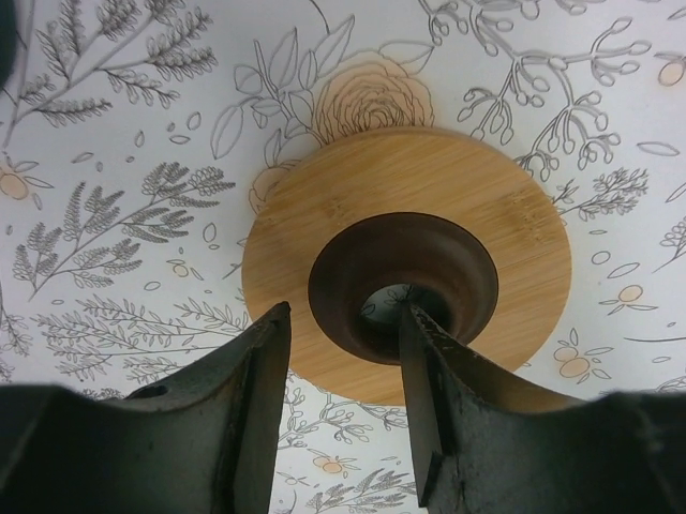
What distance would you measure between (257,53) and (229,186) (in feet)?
0.152

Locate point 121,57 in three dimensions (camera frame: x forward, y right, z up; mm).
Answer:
(130, -72, 63)

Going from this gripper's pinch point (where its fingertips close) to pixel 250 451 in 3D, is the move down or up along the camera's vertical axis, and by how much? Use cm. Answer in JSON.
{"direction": "down", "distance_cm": 2.1}

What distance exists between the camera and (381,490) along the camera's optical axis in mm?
244

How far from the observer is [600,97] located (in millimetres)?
128

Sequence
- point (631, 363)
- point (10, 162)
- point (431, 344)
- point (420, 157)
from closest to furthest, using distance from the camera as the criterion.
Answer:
point (431, 344)
point (420, 157)
point (10, 162)
point (631, 363)

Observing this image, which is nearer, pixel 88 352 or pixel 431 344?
pixel 431 344

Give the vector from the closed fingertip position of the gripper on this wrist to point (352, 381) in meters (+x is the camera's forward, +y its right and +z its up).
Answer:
(0.031, 0.003, -0.034)

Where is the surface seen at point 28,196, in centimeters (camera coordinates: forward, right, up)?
(15.8, -12.2, 2.4)

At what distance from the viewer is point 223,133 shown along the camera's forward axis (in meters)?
0.141

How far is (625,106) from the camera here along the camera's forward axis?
0.422 ft

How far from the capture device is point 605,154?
0.448 feet

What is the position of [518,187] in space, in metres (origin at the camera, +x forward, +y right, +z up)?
(0.132, 0.053, 0.022)

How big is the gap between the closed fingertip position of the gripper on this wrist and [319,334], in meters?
0.023

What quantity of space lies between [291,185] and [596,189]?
4.08 inches

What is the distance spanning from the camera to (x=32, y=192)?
15.7 centimetres

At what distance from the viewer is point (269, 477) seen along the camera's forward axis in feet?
0.363

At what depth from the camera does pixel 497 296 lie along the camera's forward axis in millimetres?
152

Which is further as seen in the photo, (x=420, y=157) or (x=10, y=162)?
(x=10, y=162)

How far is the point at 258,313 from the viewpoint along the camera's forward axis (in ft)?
0.539

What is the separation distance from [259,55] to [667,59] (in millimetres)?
120

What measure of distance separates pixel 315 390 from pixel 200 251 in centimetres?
8.8

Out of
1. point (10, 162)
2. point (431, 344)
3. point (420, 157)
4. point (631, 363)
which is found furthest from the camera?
point (631, 363)

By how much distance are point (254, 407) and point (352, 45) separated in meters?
0.104

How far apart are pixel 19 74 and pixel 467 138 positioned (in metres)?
0.146

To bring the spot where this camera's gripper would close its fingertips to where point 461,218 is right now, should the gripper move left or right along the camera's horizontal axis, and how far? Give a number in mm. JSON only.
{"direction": "right", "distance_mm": 39}

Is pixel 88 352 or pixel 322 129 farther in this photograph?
pixel 88 352
